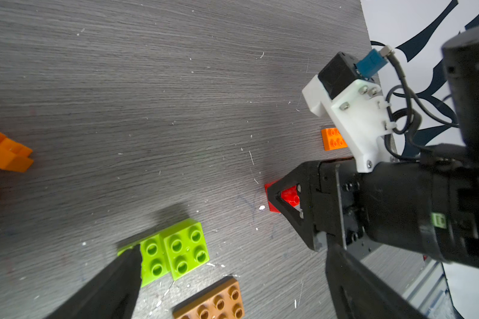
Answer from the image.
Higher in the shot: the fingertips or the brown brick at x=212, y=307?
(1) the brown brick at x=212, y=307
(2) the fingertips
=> (2) the fingertips
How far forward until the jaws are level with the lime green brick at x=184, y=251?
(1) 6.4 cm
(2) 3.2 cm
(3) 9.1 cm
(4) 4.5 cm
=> (4) 4.5 cm
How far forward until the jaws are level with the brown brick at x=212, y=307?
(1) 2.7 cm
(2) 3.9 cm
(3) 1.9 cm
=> (2) 3.9 cm
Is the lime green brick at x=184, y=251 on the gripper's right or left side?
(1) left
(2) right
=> (1) left
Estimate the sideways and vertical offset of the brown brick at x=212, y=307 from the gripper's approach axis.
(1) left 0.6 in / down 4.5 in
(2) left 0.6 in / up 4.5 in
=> (1) left 0.6 in / down 4.5 in
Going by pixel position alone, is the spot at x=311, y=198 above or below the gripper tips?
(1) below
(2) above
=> (2) above
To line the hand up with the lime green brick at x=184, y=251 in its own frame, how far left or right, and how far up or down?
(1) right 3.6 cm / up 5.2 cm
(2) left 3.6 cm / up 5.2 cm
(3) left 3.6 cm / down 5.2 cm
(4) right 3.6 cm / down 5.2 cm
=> (3) left 3.6 cm / down 5.2 cm
